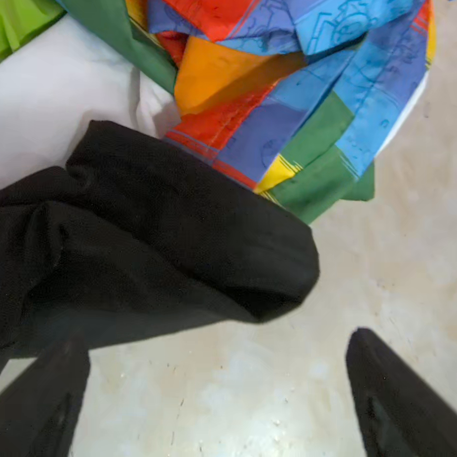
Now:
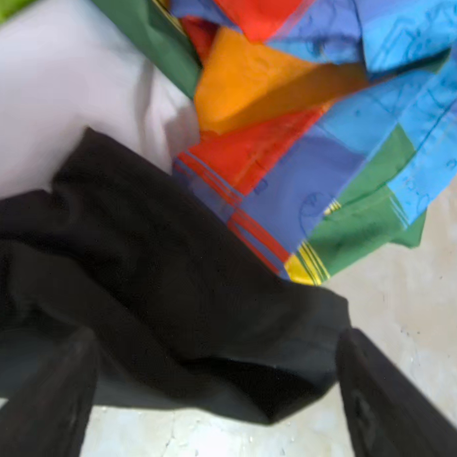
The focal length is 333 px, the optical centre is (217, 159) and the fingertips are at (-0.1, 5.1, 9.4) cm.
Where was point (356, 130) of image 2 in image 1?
[298, 95]
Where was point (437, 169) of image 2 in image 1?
[374, 128]
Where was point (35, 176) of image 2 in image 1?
[53, 160]
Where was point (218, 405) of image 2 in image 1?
[217, 306]
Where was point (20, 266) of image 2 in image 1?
[54, 218]
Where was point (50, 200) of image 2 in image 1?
[68, 173]
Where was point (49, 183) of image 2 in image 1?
[64, 163]
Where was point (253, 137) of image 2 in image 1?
[222, 111]
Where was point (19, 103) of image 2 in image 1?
[37, 107]
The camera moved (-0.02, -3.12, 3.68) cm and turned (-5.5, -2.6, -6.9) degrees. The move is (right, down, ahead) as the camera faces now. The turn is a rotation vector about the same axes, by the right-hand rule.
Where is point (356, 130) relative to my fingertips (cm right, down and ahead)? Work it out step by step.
Same point in image 1: (298, 95)
Lens distortion: small
With the camera's turn undone = (298, 95) rotated by (5.5, 2.6, 6.9) degrees = (326, 72)
Shift in y = 72 - 130 = -58 px
Pixels from centre = 72 - 159 = -87 px
Depth = (focal length * move down - pixels from centre * move ahead) / shift = (333 * (-3.12) - (-87) * 3.68) / (-58) = (-1038.96 - (-320.16)) / (-58) = -718.8 / (-58) = 12.4 cm
Right of the camera = (x - centre x) * depth / focal length = (356 - 217) * 12.4 / 333 = 5.2 cm
Down from the camera = (y - centre y) * depth / focal length = (130 - 159) * 12.4 / 333 = -1.1 cm
Offset = (right, down, depth) - fingertips = (5.2, -1.1, 12.4) - (-0.1, 5.1, 9.4) = (5.3, -6.2, 3.0) cm
Between the fingers? no
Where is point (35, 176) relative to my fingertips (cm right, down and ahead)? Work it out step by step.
Same point in image 1: (53, 160)
Lens distortion: small
With the camera's turn undone = (53, 160) rotated by (5.5, 2.6, 6.9) degrees = (73, 110)
Shift in y = 110 - 176 = -66 px
Pixels from centre = 110 - 159 = -49 px
Depth = (focal length * move down - pixels from centre * move ahead) / shift = (333 * (-3.12) - (-49) * 3.68) / (-66) = (-1038.96 - (-180.32)) / (-66) = -858.64 / (-66) = 13.0 cm
Right of the camera = (x - centre x) * depth / focal length = (35 - 217) * 13.0 / 333 = -7.1 cm
Down from the camera = (y - centre y) * depth / focal length = (176 - 159) * 13.0 / 333 = 0.7 cm
Offset = (right, down, depth) - fingertips = (-7.1, 0.7, 13.0) - (-0.1, 5.1, 9.4) = (-7.0, -4.4, 3.6) cm
Between the fingers? no
